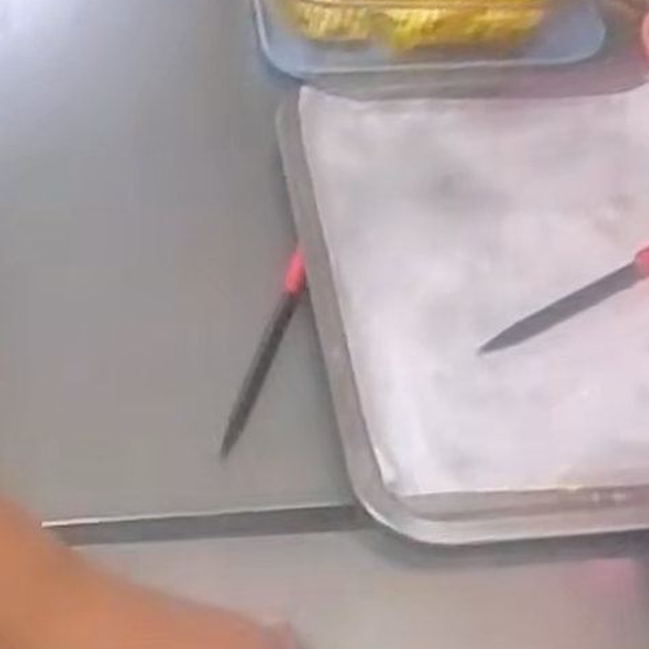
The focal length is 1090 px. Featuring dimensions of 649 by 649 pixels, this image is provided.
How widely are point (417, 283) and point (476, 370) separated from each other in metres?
0.06

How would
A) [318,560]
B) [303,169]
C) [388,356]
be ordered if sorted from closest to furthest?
1. [318,560]
2. [388,356]
3. [303,169]

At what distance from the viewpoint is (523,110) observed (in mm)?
675

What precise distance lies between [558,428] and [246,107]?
274 mm

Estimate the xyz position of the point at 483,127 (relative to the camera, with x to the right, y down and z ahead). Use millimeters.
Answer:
(90, -115, 665)

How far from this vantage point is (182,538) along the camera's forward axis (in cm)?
51.2

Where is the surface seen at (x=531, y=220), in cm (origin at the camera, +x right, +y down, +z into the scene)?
(11.2, -5.7, 63.5)

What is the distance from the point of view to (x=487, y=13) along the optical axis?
2.156ft

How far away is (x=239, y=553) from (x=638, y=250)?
28.0 cm

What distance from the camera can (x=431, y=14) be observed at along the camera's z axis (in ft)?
2.17

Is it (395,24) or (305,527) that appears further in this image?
(395,24)

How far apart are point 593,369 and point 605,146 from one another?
0.478ft

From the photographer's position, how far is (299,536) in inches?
20.52

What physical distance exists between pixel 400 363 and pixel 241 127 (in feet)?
0.61

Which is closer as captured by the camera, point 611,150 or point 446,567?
point 446,567

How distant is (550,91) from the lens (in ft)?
2.24

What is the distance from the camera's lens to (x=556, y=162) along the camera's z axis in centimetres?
65.8

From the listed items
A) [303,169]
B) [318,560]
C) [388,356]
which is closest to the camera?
[318,560]

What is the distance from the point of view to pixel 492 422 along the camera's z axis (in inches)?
22.38

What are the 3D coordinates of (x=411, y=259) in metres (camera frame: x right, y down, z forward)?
(0.046, -0.036, 0.620)

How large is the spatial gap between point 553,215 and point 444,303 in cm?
8.5

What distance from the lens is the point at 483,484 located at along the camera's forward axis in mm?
550

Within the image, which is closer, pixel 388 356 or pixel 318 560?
pixel 318 560
